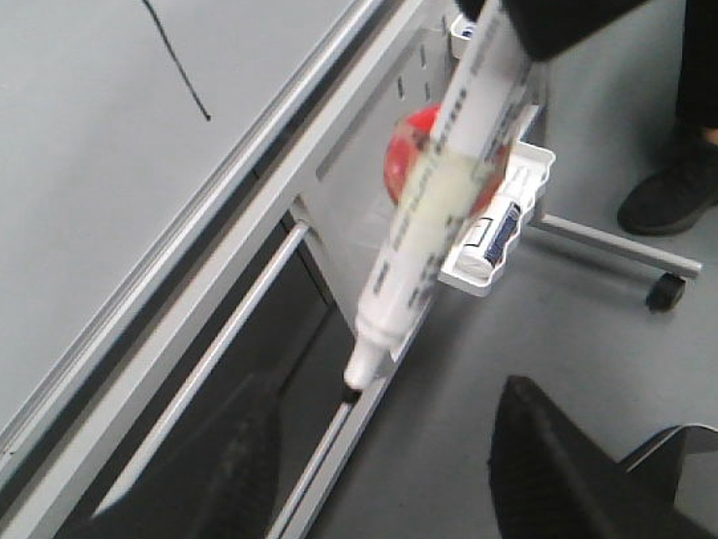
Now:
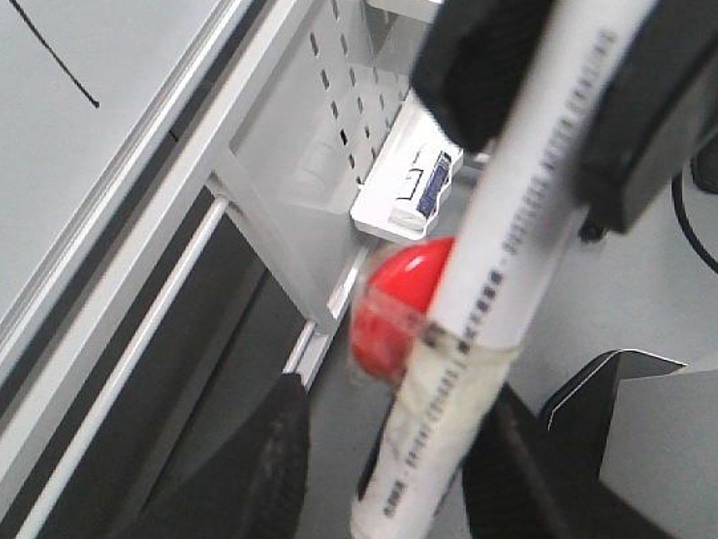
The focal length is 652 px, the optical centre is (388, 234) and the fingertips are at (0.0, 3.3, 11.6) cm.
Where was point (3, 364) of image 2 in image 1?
[111, 332]
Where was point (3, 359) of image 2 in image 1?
[111, 327]
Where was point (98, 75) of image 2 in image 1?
[213, 93]
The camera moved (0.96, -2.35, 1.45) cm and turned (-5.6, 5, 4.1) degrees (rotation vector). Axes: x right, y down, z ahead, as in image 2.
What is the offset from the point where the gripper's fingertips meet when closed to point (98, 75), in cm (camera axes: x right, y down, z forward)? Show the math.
In image 1: (213, 93)
Lens distortion: small
Corrected for the turn = (213, 93) rotated by (5.6, -5, -4.1) degrees = (132, 35)
Disparity in y = 35 − 75 = -40 px
Pixels from centre = 35 − 234 = -199 px
Depth = (focal length × move down − pixels from centre × move ahead) ÷ disparity = (652 × (-2.35) − (-199) × 1.45) ÷ (-40) = (-1532.2 − (-288.55)) ÷ (-40) = -1243.65 ÷ (-40) = 31.1 cm
Right of the camera ≈ -13.6 cm
Down from the camera ≈ -7.5 cm
Offset = (right, down, depth) − fingertips = (-13.6, -7.5, 31.1) − (0.0, 3.3, 11.6) = (-13.6, -10.8, 19.5) cm
Would closing now pinch that exact spot? no
